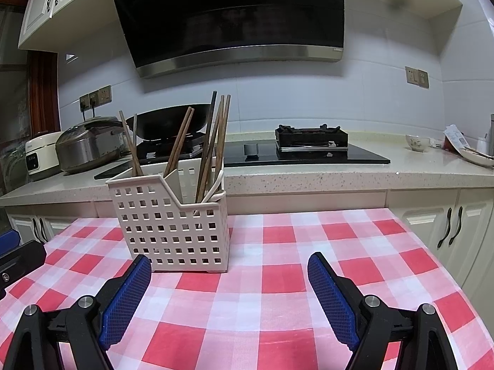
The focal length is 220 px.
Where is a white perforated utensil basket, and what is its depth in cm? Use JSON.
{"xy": [180, 234], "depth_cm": 27.3}
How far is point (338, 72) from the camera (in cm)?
78.9
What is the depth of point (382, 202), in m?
0.41
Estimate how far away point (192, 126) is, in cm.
64.9
